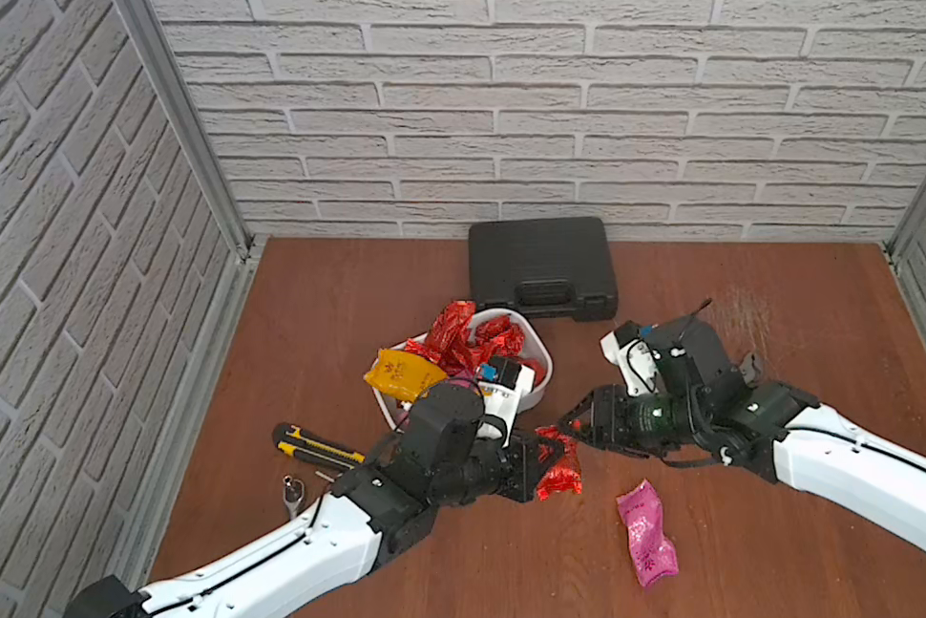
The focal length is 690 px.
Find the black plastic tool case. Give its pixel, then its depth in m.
(524, 266), 1.177 m
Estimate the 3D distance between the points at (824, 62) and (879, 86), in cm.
10.2
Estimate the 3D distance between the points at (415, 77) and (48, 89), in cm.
45.0
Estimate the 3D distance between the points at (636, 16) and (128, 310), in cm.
79.7
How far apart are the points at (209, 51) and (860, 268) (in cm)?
110.0
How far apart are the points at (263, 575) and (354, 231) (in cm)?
84.7
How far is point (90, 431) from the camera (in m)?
0.857
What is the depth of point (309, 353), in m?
1.081
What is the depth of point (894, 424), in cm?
100.8
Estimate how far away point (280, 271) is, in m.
1.198
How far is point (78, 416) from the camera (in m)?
0.831
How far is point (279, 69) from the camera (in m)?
1.011
